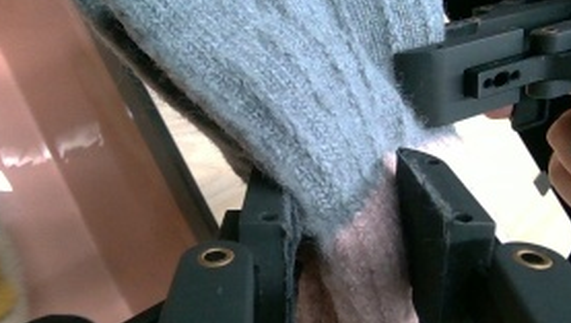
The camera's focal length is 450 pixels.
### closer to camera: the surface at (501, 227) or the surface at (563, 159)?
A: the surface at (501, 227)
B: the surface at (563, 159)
B

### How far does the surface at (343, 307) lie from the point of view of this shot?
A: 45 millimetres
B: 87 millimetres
B

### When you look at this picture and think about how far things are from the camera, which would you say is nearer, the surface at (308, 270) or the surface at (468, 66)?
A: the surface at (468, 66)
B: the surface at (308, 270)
B

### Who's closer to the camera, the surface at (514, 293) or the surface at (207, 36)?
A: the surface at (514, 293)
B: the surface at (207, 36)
A

